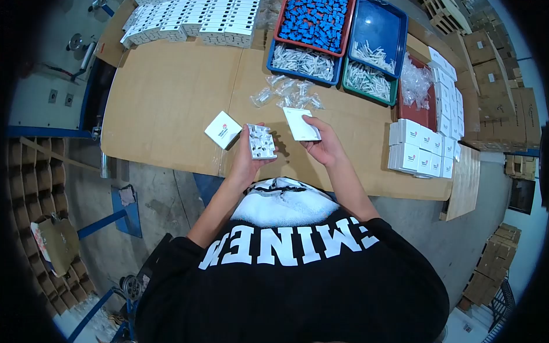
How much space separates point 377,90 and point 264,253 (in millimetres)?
653

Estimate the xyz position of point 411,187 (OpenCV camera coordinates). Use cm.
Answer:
(60.4, 7.5, 61.8)

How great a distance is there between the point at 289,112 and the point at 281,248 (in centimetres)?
28.9

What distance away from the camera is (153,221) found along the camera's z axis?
1236 mm

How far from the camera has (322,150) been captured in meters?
0.415

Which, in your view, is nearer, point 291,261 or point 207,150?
point 291,261

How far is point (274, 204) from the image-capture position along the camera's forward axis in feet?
1.232

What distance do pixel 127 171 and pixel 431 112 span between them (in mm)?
2139

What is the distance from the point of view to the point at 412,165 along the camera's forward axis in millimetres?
488

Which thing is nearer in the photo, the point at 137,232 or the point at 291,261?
the point at 291,261

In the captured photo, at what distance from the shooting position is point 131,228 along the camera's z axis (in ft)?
4.028

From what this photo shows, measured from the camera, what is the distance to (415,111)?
0.580 meters

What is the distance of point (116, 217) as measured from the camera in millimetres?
1232

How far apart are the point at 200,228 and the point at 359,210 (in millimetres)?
381

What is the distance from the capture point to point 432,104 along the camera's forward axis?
543 millimetres

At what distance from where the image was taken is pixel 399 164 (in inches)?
20.04

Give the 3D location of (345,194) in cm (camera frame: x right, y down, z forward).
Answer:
(16.8, 5.5, 39.8)

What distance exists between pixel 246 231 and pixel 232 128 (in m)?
0.324

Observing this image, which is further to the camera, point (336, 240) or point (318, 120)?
point (318, 120)

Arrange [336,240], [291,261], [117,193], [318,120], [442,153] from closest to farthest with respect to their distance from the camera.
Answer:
[291,261], [336,240], [318,120], [442,153], [117,193]

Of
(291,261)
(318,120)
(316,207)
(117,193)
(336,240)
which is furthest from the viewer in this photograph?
(117,193)

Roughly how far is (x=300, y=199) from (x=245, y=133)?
0.194 metres

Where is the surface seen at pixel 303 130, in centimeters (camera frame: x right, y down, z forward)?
(6.5, -9.1, 39.3)
